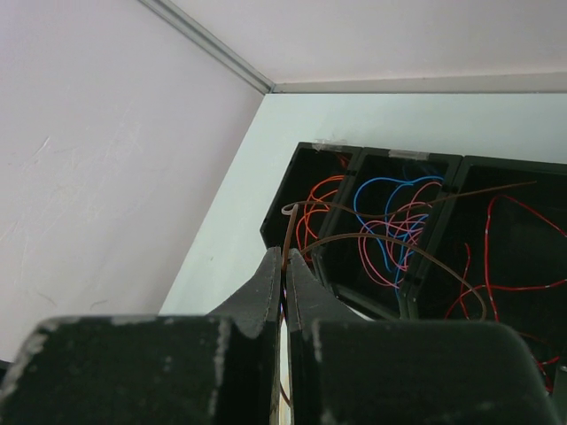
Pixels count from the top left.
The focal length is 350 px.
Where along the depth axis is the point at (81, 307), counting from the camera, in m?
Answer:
about 0.730 metres
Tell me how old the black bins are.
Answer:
Can't tell from the photo
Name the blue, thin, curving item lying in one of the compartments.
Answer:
A blue cord or cable
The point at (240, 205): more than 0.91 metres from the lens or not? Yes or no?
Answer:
no
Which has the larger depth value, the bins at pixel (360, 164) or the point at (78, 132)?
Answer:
the point at (78, 132)
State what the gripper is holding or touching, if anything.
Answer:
The gripper is holding a thin brown cord between its black fingers.
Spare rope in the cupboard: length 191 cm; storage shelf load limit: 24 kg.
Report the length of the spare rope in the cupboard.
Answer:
The spare rope in the cupboard is 191 cm long.
